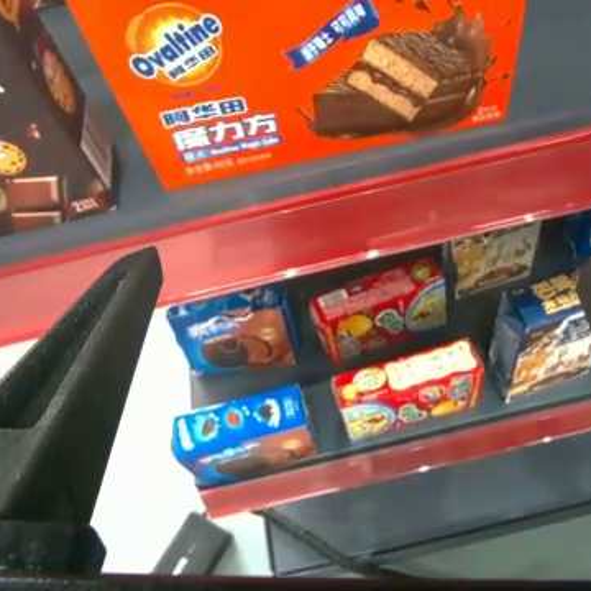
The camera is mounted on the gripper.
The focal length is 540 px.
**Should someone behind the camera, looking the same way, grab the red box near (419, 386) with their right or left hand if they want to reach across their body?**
left

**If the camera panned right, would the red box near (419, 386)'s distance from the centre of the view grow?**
no

